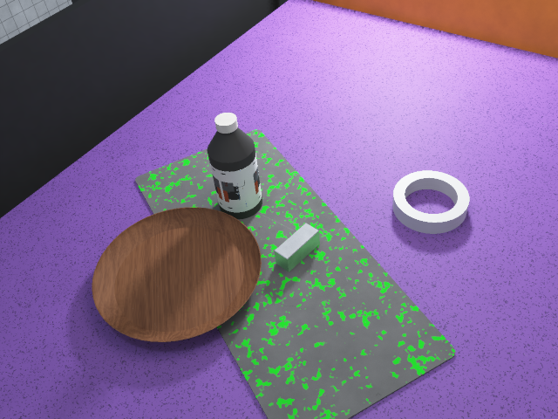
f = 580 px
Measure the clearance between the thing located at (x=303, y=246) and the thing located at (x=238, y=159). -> 4 in
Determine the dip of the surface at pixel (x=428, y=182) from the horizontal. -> 89°
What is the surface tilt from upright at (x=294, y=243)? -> 90°
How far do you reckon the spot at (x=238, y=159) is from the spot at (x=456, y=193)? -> 13 in
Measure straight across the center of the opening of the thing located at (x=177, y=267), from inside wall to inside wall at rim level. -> 9 in
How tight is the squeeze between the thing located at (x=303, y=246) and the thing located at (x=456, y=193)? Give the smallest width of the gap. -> 5 in
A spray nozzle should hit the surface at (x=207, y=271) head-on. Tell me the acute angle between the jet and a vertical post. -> 0°
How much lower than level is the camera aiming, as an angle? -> 45°
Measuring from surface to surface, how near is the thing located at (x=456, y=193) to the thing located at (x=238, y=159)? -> 8 in
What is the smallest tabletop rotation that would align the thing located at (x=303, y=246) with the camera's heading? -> 48°
